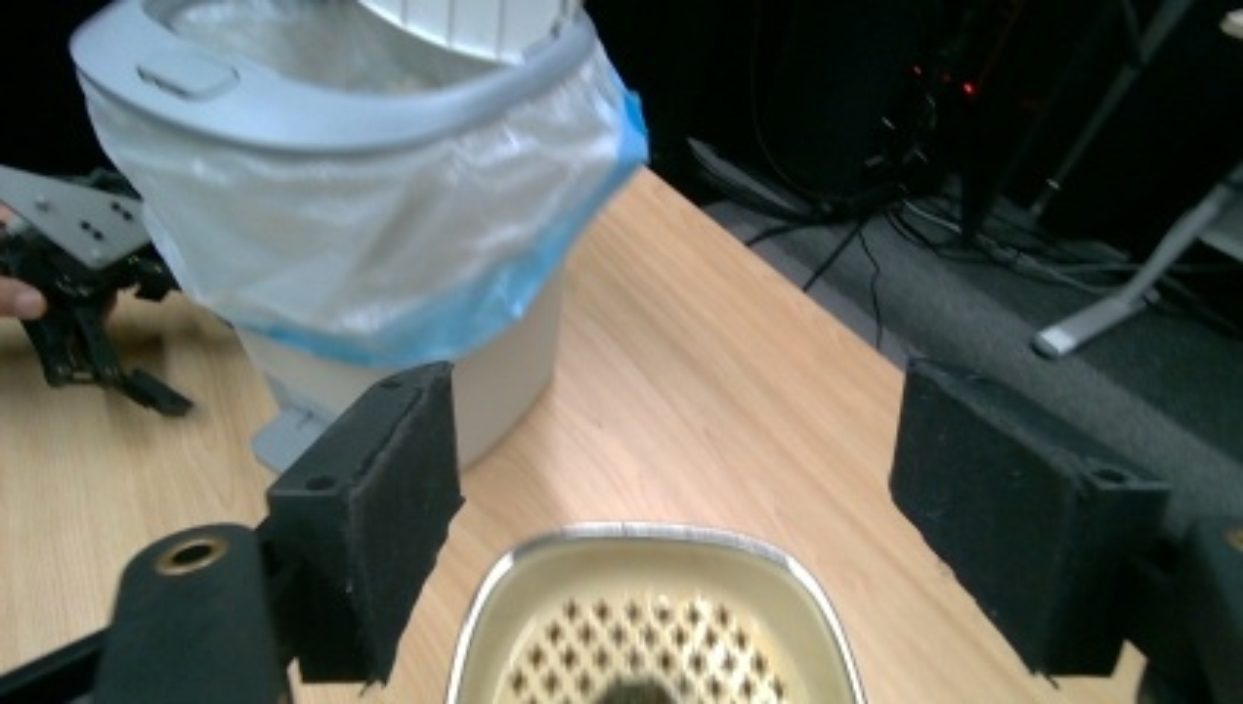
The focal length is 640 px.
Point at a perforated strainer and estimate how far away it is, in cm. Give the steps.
Pixel: (631, 611)
Edge pixels: (470, 613), (831, 613)
Apparent span = 831 - 470 = 361 px
Physical span ≈ 13.5 cm
Depth = focal length * physical span / apparent span = 640 * 13.5 / 361 = 23.9 cm
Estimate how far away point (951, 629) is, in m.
0.378
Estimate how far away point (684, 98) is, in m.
1.661
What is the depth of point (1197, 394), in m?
1.546
